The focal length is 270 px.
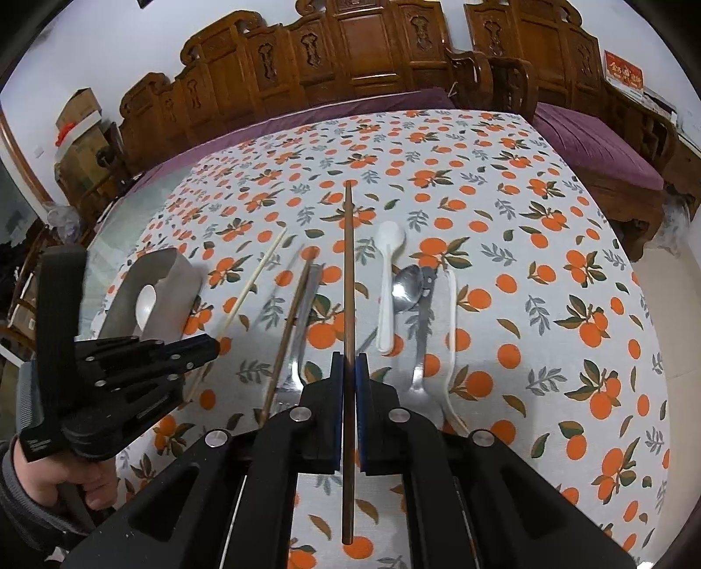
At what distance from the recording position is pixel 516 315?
19.9 cm

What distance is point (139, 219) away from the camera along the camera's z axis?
0.540 metres

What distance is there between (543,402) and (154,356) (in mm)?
295

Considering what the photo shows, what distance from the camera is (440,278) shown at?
0.237 meters

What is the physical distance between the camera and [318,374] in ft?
0.703

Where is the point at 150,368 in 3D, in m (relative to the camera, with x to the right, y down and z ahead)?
(-0.129, 0.048, 0.136)

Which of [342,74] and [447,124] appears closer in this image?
[447,124]

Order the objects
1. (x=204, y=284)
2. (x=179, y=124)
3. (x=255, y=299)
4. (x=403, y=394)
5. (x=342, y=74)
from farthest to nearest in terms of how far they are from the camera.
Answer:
(x=179, y=124) > (x=342, y=74) > (x=204, y=284) > (x=255, y=299) > (x=403, y=394)

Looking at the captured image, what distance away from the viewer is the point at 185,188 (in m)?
0.528

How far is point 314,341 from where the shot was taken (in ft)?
0.758

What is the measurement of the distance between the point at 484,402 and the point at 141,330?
0.411 meters

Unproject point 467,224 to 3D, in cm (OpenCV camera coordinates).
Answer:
(12.9, -7.7, 26.6)

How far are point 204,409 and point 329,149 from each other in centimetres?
44.6

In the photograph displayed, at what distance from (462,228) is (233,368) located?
10.69 inches

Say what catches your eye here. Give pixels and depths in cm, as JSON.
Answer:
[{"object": "tablecloth", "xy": [548, 349], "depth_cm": 17.5}]

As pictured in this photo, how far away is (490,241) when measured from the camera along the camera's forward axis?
0.813 ft

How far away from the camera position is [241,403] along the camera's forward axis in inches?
8.33

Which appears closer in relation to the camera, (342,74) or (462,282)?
(462,282)
